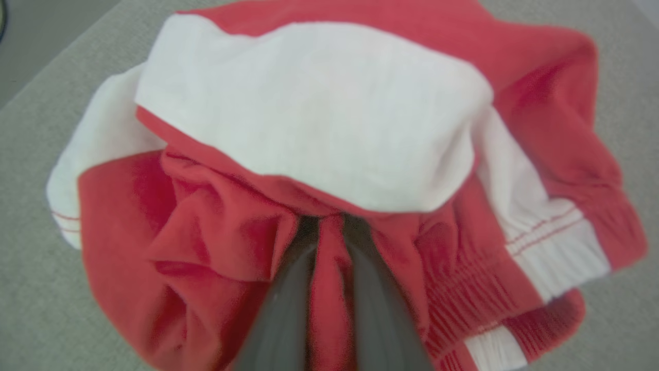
The distance from the camera to the spot at column 598, row 313 is 0.123 meters.
